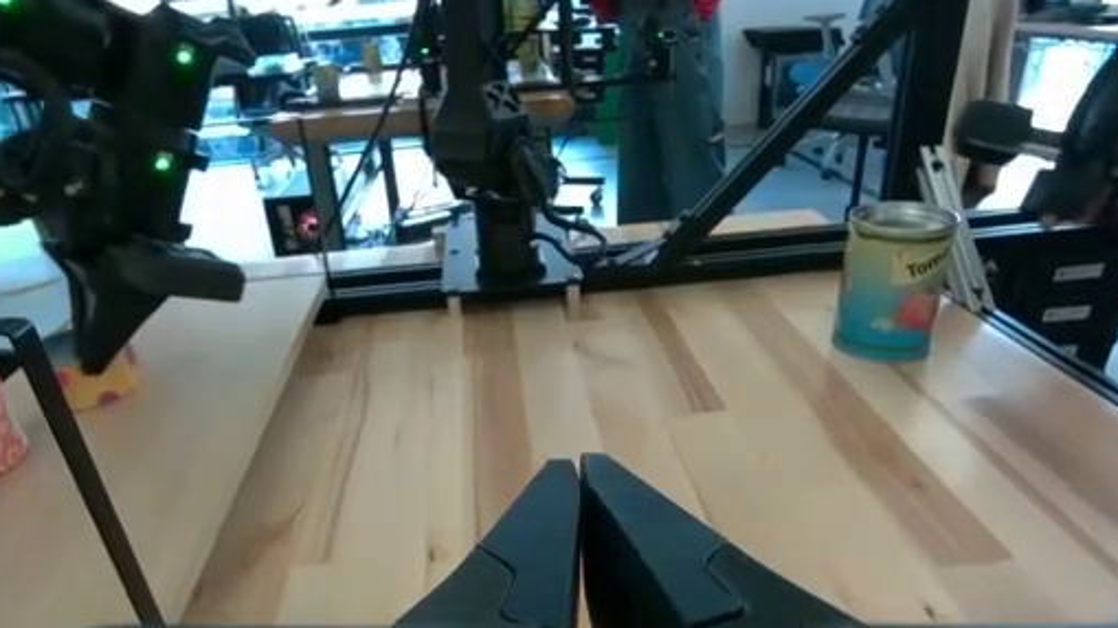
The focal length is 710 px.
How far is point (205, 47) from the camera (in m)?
0.387
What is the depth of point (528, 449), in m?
0.451
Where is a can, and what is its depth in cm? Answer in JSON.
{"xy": [899, 231], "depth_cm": 47.0}
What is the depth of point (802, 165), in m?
3.793
